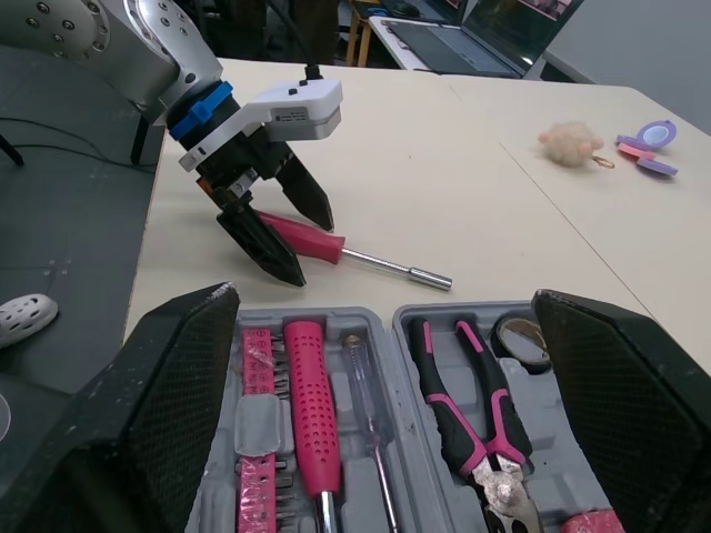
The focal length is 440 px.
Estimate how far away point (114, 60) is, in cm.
24.5
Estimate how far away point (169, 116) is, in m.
0.273
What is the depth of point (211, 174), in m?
0.285
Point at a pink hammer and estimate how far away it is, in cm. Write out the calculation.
Pixel: (311, 414)
Edge pixels: (293, 429), (336, 424)
Span in pixels = √((336 − 293)² + (429 − 424)²) = 43 px
Real span ≈ 2.2 cm
Depth = focal length × real span / span in pixels = 440 × 2.2 / 43 = 22.5 cm
